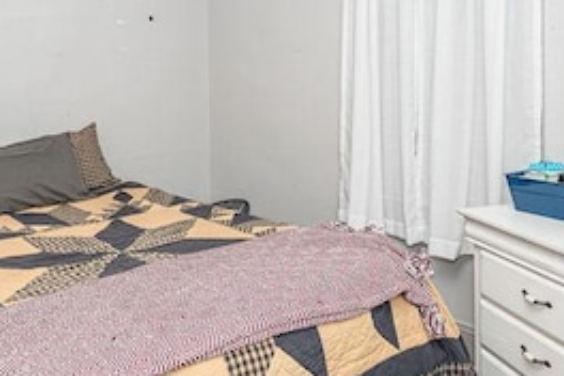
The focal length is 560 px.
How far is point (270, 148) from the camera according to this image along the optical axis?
3.34 m

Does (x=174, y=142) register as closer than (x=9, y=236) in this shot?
No

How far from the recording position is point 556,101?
2.16 meters

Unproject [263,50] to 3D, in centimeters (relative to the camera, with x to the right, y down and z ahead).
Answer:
(-12, -82, 324)

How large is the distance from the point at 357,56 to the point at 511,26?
71 cm

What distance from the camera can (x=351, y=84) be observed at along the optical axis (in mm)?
2798

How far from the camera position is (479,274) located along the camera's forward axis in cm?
203

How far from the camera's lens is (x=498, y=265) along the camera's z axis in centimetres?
194

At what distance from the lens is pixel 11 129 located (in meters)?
2.84

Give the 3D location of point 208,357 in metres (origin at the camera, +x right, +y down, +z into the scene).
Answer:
(-0.17, 0.36, 1.30)

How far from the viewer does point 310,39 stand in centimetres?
298

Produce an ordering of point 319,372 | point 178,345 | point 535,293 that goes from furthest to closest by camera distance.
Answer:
1. point 535,293
2. point 319,372
3. point 178,345

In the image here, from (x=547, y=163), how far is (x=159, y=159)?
223 centimetres

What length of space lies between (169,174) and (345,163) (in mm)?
1248

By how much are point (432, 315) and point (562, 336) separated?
1.10 ft

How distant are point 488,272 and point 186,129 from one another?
85.9 inches

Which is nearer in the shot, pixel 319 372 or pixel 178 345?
pixel 178 345

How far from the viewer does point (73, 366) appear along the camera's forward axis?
117cm

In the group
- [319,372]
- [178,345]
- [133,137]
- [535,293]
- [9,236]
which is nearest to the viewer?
[178,345]

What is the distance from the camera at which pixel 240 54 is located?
3382 mm

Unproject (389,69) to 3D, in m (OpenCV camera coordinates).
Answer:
(0.49, -0.57, 2.63)

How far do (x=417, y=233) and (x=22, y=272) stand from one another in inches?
66.1

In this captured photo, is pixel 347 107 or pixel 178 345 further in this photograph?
pixel 347 107
